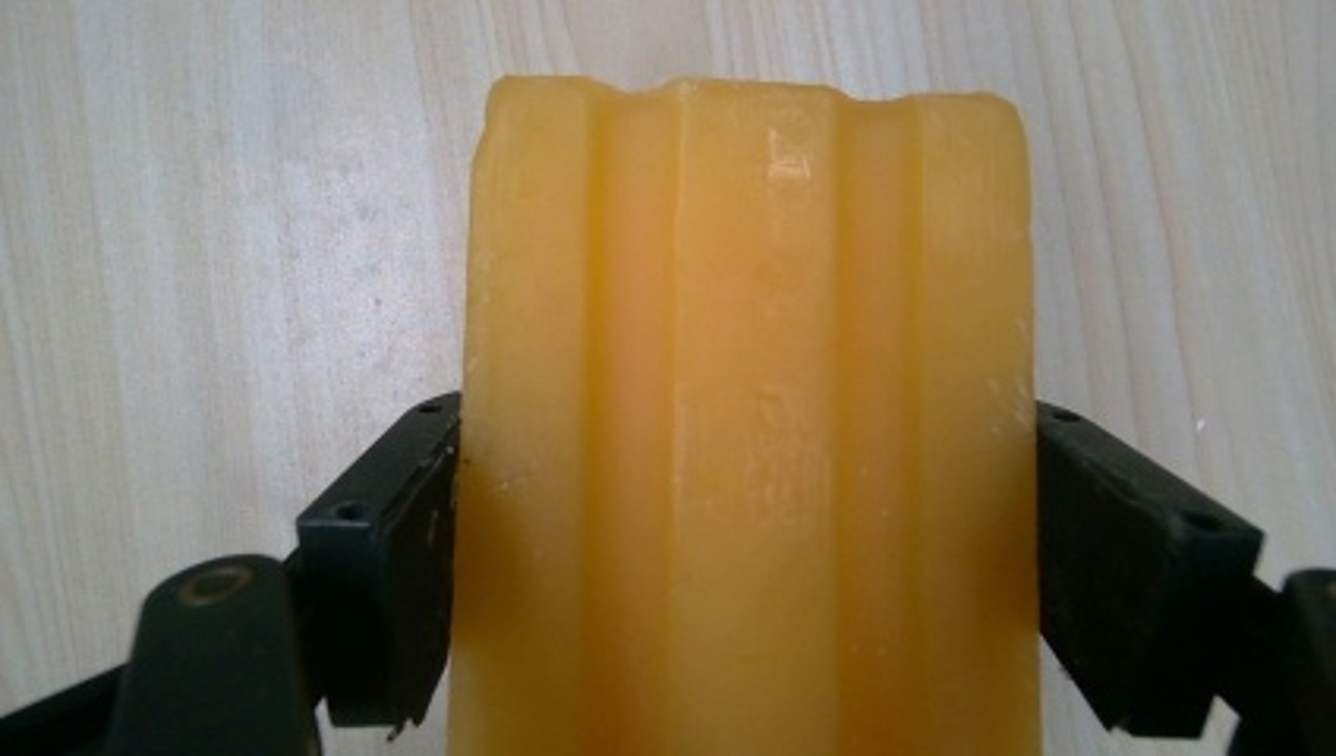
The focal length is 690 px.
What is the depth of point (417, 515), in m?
0.070
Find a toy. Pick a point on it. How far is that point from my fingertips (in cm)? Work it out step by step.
Where the fingertips would meet: at (721, 417), depth ~ 11.2 cm
Toy: at (757, 395), depth ~ 7.8 cm
Ahead = object depth - fingertip depth = 7.8 - 11.2 = -3.4 cm
Right of the fingertips ~ 0.2 cm
Down from the fingertips ~ -0.4 cm
Straight-line distance = sqrt(ahead**2 + right**2 + down**2) = sqrt((-3.4)**2 + 0.2**2 + (-0.4)**2) = 3.4 cm
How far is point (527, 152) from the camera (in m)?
0.081
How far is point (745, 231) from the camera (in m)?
0.080
